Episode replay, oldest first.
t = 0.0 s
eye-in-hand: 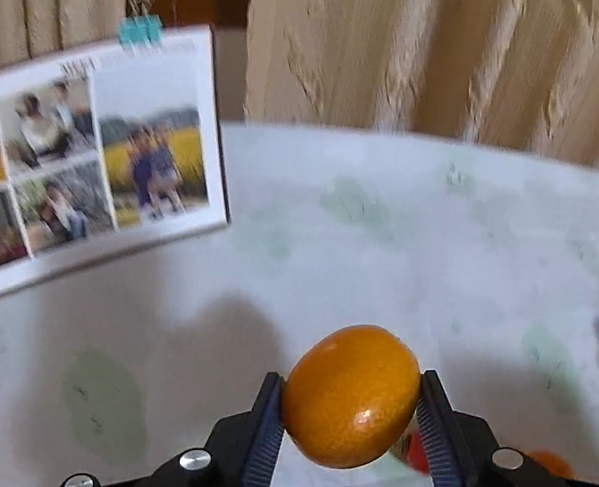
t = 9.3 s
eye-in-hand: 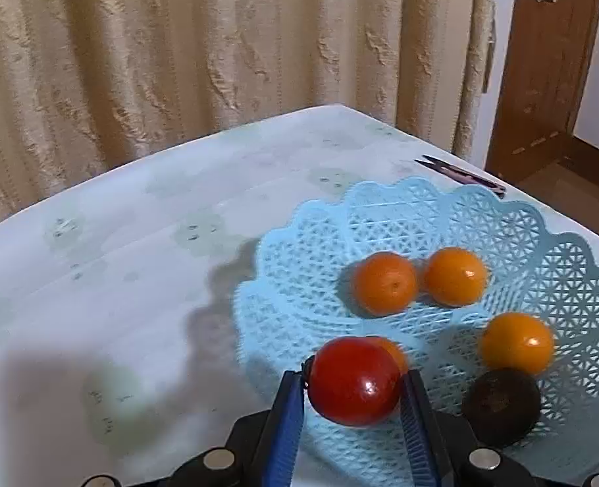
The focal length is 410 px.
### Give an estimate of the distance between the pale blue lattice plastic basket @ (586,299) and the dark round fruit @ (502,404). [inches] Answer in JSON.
{"value_in": 4}

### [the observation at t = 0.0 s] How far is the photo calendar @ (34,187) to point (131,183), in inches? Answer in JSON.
{"value_in": 3}

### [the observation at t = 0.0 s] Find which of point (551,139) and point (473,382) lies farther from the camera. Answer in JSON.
{"value": "point (551,139)"}

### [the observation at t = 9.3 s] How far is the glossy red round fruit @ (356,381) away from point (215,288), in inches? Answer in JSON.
{"value_in": 7}

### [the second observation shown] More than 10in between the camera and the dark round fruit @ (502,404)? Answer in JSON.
{"value": false}

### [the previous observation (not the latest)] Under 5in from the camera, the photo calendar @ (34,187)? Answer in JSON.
{"value": false}

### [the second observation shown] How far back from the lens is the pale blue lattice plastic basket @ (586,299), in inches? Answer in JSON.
{"value_in": 8}

